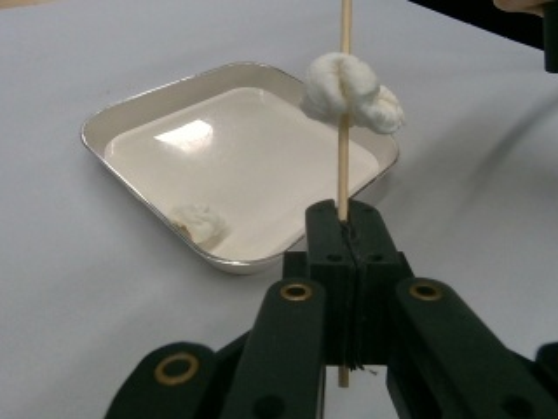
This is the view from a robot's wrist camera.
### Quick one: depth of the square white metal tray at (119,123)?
242 millimeters

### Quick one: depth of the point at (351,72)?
106 millimeters

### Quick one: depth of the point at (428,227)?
215 millimeters

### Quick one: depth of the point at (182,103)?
268 millimeters

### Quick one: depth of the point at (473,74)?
364 millimeters

